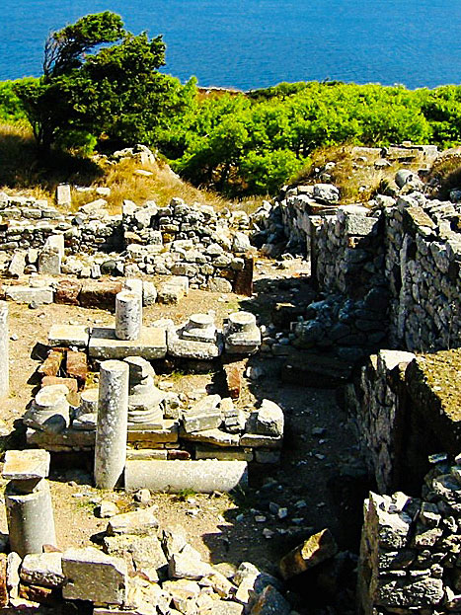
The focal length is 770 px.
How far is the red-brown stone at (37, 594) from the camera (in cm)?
722.7
